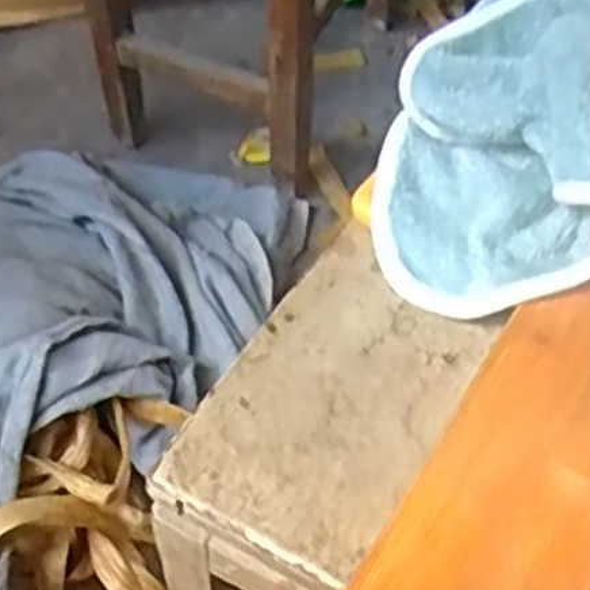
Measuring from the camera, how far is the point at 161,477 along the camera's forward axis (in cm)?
37.4

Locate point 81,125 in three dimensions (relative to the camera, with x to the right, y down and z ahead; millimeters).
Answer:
(-227, -181, 1101)

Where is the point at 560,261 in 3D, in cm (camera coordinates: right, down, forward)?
(10.4, -1.3, 39.7)

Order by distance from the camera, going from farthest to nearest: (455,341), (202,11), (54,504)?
(202,11) > (54,504) > (455,341)

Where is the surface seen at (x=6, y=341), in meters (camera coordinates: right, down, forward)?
(-0.228, 0.037, 0.804)

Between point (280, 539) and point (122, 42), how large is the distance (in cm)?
70.9

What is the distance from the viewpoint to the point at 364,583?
1.070 ft

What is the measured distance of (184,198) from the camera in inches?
39.30

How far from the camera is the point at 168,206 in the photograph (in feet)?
3.223

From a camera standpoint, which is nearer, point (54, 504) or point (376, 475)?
point (376, 475)

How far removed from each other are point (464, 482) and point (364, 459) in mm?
47

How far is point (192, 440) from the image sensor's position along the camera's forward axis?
1.259ft

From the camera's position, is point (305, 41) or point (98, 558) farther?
point (305, 41)

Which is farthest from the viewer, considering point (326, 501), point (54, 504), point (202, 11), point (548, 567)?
point (202, 11)

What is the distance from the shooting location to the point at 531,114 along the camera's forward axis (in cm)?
40.0

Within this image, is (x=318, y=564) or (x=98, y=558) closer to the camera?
(x=318, y=564)

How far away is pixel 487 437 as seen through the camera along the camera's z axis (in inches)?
14.12

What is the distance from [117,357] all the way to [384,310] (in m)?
0.430

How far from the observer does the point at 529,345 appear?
0.380m

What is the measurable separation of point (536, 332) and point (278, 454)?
0.356ft

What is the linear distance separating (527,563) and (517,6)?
0.793 feet

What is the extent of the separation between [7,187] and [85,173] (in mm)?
82

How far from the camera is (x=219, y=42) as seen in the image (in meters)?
1.270
